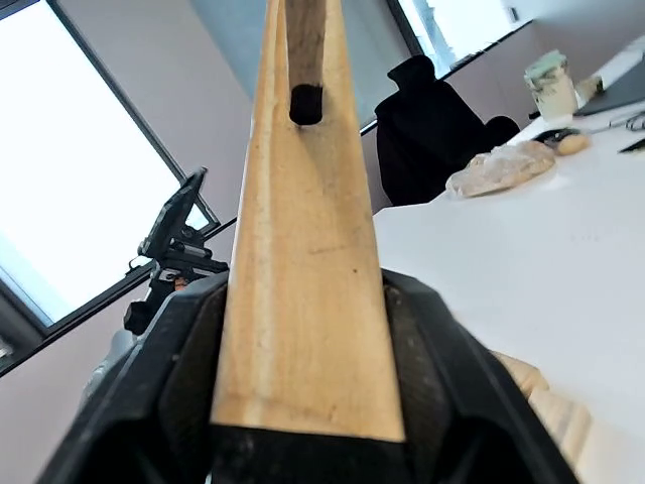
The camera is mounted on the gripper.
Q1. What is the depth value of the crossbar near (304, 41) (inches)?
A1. 3.1 inches

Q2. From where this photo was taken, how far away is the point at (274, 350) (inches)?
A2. 2.7 inches

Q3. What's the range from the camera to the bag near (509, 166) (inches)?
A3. 23.8 inches

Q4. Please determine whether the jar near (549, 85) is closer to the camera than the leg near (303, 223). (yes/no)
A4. No

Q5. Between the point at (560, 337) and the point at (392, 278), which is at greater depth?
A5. The point at (560, 337)

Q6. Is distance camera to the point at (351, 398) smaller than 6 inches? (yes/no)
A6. Yes

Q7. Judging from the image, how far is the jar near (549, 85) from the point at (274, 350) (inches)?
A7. 36.6 inches

